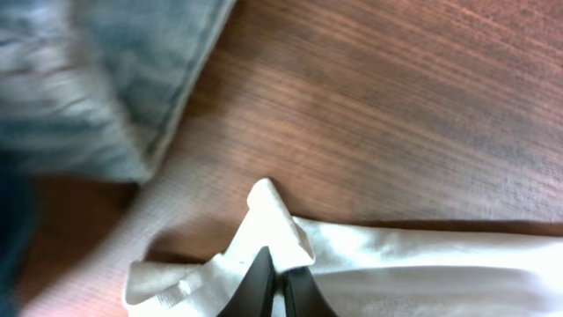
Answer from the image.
pixel (219,203) range from camera (m)	0.099
pixel (293,119) depth (from camera) (m)	0.090
pixel (293,119) → pixel (156,280) length (m)	0.075
distance from pixel (500,85) to pixel (482,217) (m)	0.045
pixel (96,224) depth (m)	0.102
